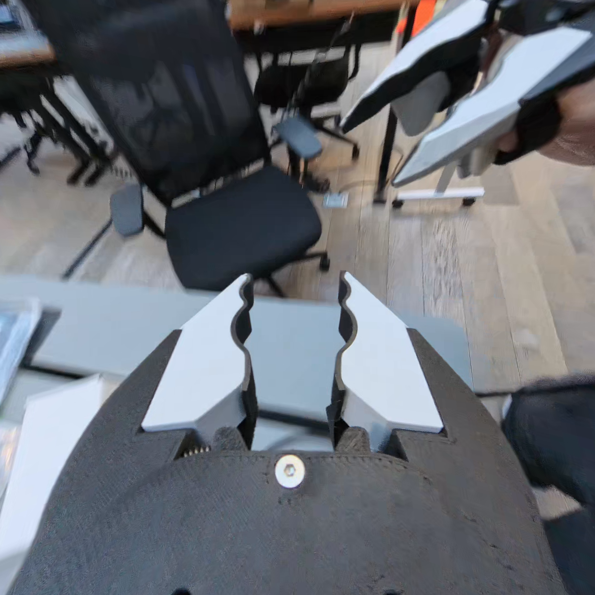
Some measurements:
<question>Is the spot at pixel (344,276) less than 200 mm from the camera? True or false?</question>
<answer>true</answer>
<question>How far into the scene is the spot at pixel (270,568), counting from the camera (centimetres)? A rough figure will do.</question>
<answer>~4 cm</answer>
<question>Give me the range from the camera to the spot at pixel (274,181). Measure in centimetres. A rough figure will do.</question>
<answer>~92 cm</answer>
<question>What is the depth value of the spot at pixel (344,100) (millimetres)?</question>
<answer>~2024 mm</answer>
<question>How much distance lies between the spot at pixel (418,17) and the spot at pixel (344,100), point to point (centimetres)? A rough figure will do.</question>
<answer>~83 cm</answer>
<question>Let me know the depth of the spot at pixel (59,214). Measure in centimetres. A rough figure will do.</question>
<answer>~189 cm</answer>
